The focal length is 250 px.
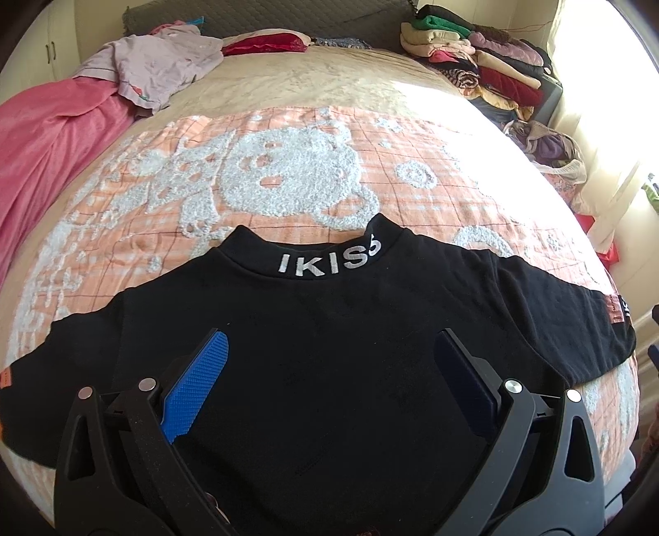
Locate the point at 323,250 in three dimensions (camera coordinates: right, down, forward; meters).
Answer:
(-0.004, -0.011, 0.217)

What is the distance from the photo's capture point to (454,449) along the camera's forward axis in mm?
131

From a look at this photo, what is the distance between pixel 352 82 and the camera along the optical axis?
586mm

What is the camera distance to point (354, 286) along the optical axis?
7.94 inches

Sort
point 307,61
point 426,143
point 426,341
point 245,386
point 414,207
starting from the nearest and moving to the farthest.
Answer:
point 245,386, point 426,341, point 414,207, point 426,143, point 307,61

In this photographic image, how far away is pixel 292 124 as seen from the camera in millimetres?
380

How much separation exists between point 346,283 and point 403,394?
0.319 ft

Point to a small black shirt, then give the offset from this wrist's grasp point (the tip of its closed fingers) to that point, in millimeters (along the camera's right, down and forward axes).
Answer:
(321, 330), offset (-5, 13, 48)

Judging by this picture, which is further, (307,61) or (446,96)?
(307,61)

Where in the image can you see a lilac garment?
[164, 66]

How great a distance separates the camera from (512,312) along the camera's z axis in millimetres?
196

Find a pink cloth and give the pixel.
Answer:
(45,156)

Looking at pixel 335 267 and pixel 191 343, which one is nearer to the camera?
pixel 191 343

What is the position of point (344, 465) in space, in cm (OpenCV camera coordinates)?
(1.0, 12.8, 12.3)

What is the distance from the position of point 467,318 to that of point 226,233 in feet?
0.779

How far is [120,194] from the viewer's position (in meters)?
0.267

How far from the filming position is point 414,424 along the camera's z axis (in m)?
0.144

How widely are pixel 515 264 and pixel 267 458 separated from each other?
294 mm

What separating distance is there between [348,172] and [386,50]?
1609 millimetres

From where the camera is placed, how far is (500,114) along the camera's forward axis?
106.4 cm
